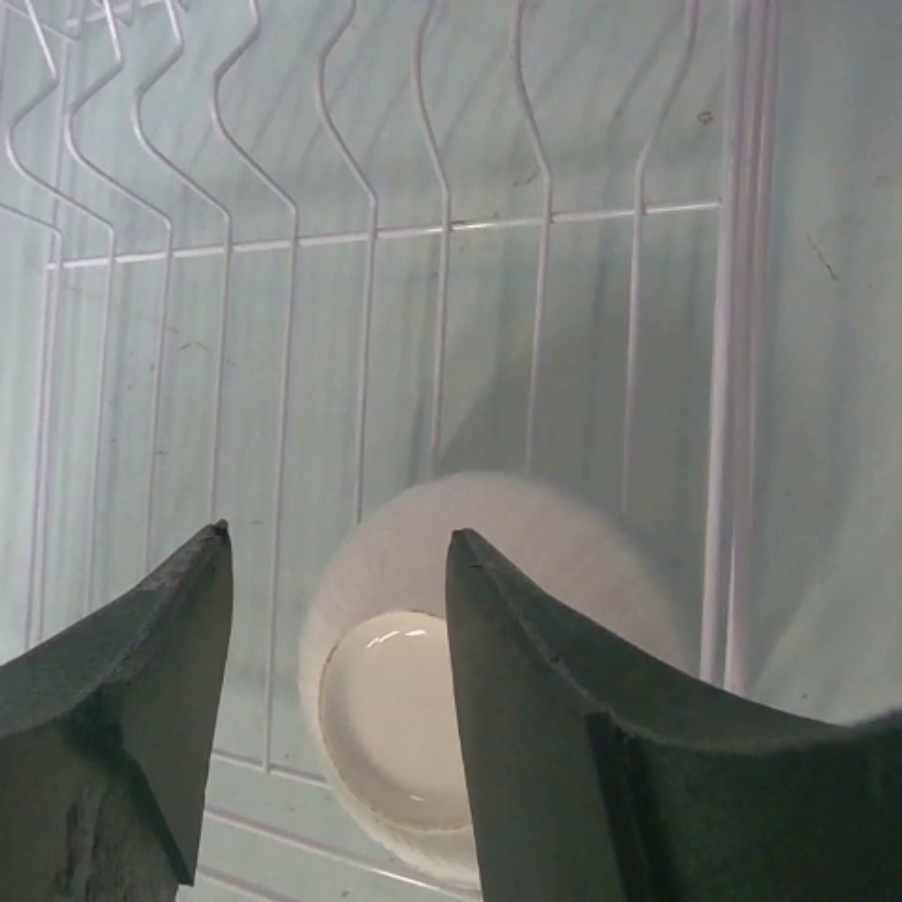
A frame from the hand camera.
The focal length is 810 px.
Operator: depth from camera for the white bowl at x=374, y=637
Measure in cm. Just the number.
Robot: 19.9
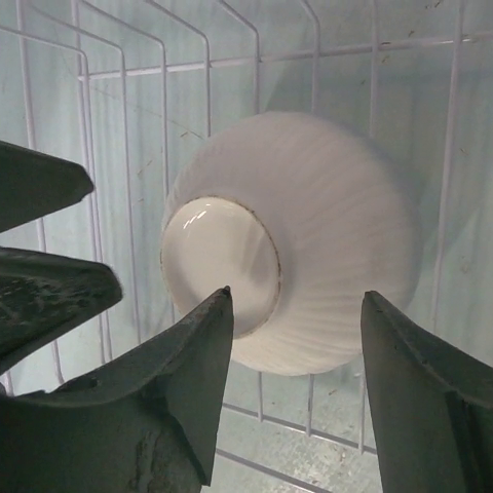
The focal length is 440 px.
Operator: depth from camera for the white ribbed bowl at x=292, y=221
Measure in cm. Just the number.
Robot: 14.6
